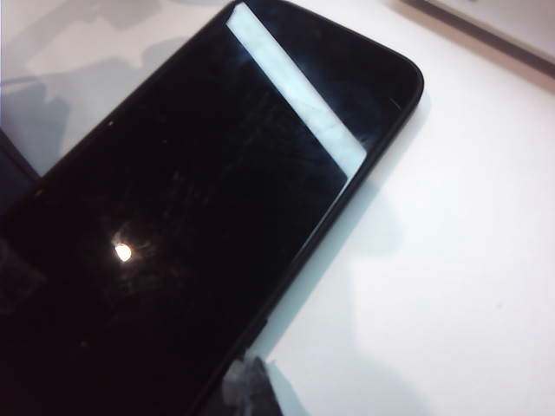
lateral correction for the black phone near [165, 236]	Left.
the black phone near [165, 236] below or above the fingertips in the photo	Above.
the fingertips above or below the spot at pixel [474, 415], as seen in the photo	Above.
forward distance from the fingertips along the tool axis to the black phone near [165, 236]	3.3cm.
